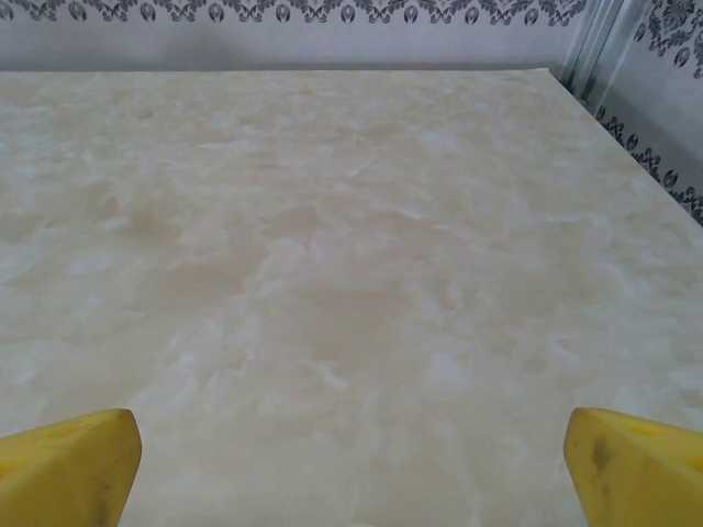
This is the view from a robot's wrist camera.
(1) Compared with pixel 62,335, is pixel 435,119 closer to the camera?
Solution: no
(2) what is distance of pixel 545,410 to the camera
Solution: 18.3 cm
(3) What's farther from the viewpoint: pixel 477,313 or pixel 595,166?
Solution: pixel 595,166
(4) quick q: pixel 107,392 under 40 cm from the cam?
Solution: yes
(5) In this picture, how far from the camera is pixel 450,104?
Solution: 37.4 cm
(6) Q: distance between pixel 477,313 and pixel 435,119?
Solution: 20.0 cm
